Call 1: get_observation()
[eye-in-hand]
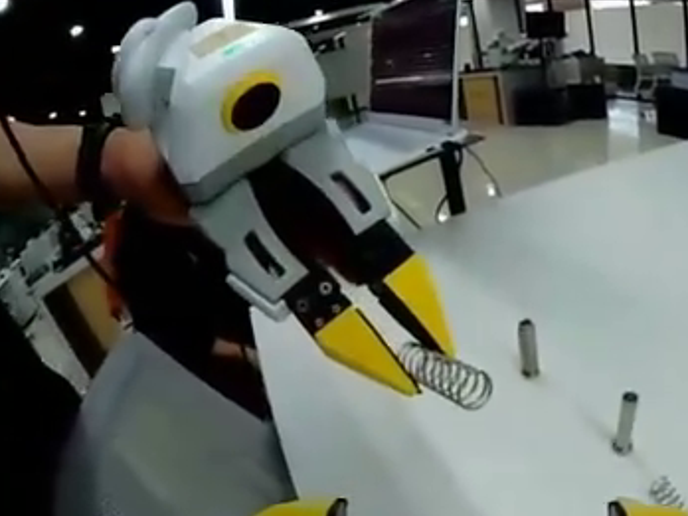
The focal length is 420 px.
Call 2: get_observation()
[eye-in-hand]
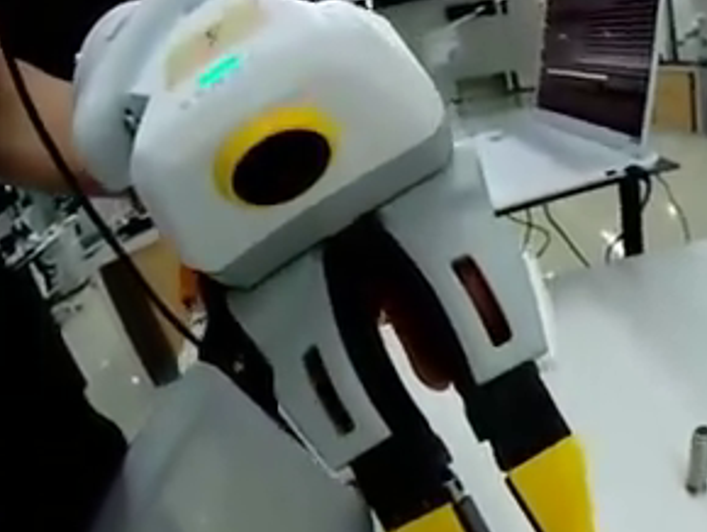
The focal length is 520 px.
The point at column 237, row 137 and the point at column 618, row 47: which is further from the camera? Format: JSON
{"estimate": "point at column 618, row 47"}

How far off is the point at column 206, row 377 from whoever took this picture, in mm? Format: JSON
{"estimate_mm": 335}

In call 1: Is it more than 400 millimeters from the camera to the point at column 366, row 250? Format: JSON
{"estimate": false}

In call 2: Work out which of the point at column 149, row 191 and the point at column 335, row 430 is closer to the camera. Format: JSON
{"estimate": "point at column 149, row 191"}

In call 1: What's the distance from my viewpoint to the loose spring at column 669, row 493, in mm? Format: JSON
{"estimate_mm": 179}

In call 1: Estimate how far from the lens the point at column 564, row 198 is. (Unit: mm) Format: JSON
{"estimate_mm": 645}

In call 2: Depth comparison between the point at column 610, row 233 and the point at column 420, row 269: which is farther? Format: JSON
{"estimate": "point at column 610, row 233"}

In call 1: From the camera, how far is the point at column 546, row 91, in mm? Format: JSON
{"estimate_mm": 4291}

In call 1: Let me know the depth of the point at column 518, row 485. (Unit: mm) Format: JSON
{"estimate_mm": 241}

